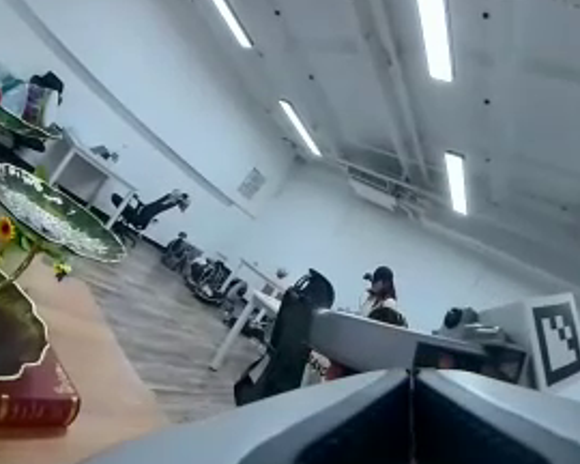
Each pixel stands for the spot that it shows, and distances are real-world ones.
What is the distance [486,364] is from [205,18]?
18.339ft

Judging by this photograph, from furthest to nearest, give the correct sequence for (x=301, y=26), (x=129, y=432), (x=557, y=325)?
(x=301, y=26) > (x=129, y=432) > (x=557, y=325)

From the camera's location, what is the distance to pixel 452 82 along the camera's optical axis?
303.4 centimetres

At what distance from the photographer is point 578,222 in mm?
3339

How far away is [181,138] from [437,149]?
154.64 inches

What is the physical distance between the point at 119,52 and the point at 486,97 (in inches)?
183.10

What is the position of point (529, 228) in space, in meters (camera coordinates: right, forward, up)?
(3.563, 4.020, 0.015)

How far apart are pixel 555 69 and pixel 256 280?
195.60 inches

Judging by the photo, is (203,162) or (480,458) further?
(203,162)

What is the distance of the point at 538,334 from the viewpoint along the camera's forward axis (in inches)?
6.13

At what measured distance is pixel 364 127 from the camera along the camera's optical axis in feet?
15.830

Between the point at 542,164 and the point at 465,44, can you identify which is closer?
the point at 465,44

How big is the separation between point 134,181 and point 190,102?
1.449 metres

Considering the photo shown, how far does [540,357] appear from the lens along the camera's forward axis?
15.0 centimetres

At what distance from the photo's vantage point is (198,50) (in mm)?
4737

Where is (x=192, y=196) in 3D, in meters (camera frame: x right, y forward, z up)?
(-1.675, 5.776, 0.587)

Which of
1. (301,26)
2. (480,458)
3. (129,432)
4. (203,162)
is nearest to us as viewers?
(480,458)

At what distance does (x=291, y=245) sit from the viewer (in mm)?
5624

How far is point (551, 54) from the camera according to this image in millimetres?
1957

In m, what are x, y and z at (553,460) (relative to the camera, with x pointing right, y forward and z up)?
(0.046, 0.042, -0.047)

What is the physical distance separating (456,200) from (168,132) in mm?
4288

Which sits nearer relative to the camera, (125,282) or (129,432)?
(129,432)

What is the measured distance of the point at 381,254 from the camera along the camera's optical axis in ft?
16.701
